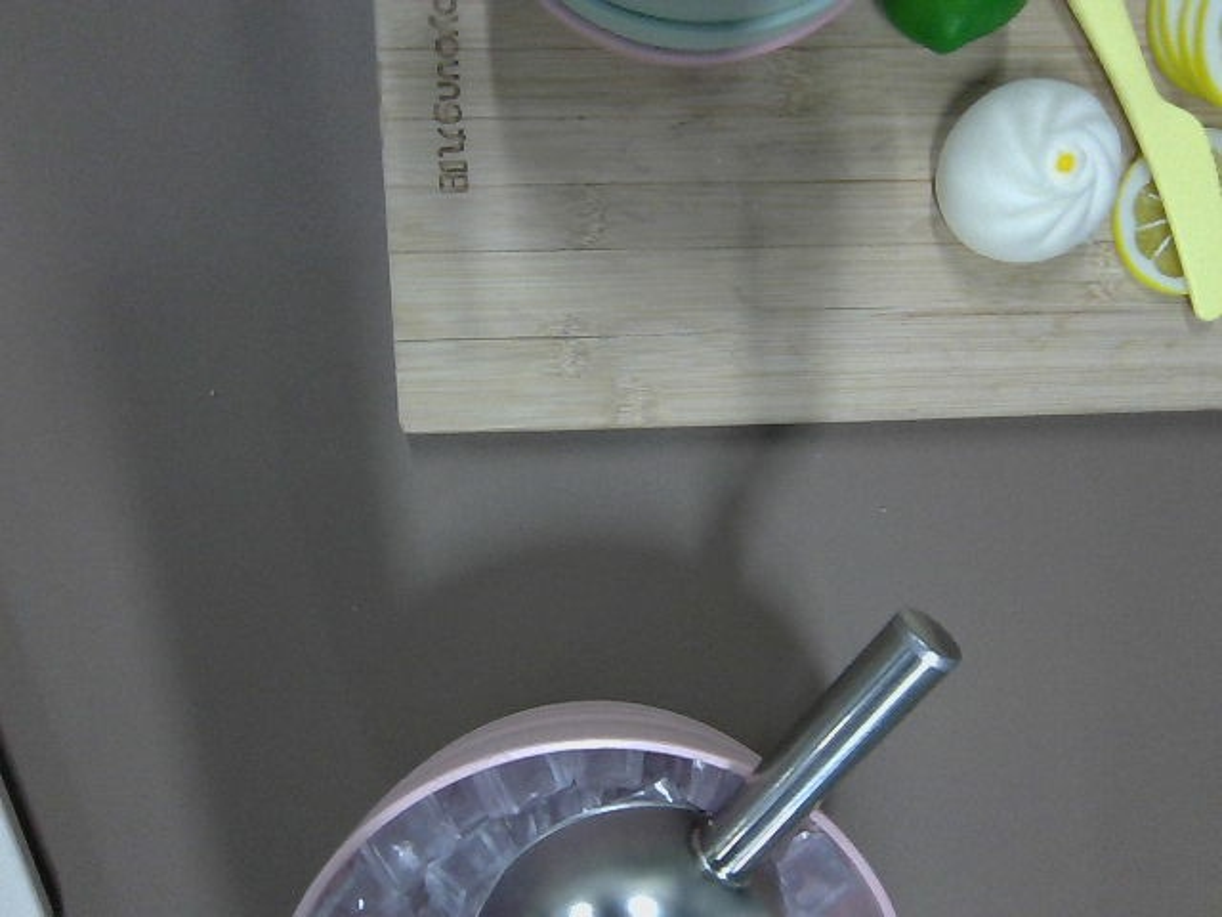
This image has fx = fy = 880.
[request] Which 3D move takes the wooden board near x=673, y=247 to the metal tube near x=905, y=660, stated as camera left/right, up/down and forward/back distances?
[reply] 0.051m to the right, 0.124m down, 0.095m back
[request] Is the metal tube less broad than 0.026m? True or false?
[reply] True
